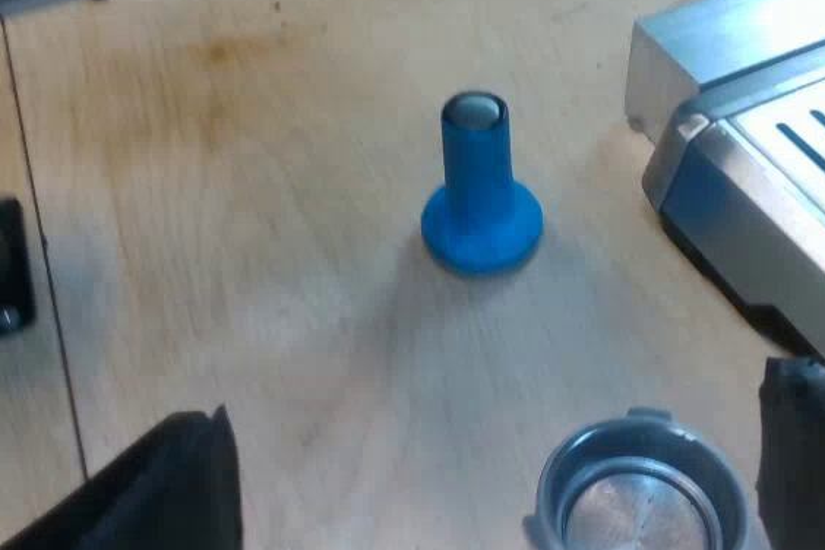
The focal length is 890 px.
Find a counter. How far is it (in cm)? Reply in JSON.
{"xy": [264, 250], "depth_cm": 37.8}
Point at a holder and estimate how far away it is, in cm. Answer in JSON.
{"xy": [641, 498], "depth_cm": 28.0}
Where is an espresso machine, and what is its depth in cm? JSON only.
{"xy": [819, 206], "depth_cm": 30.5}
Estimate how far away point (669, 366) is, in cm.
33.1
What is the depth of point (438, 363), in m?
0.336
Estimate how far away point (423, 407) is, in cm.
32.4
